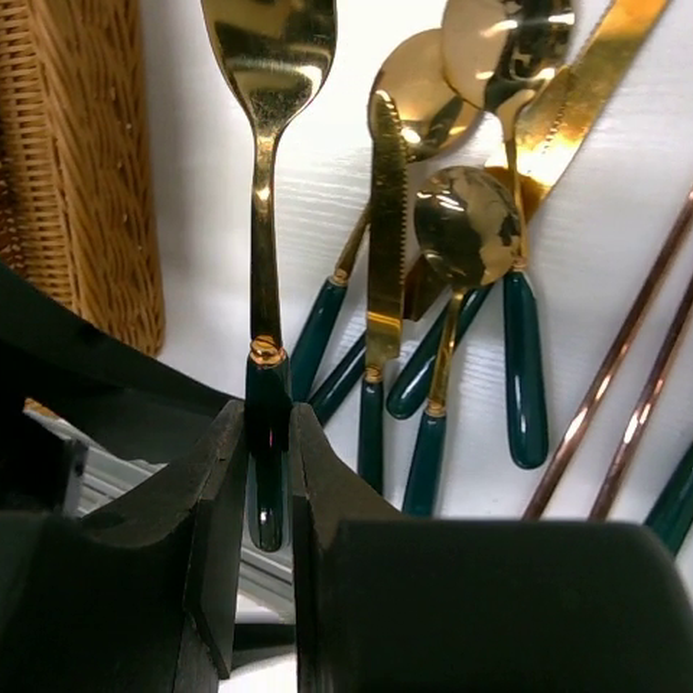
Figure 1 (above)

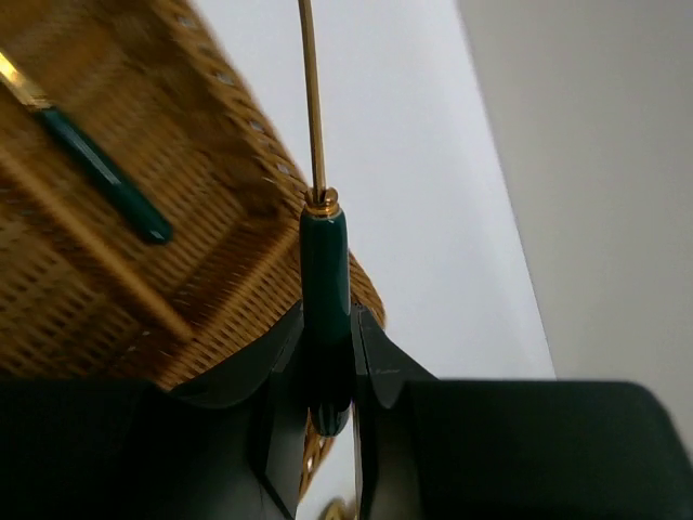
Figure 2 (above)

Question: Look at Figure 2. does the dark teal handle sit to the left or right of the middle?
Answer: left

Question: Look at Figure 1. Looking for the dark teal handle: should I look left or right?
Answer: right

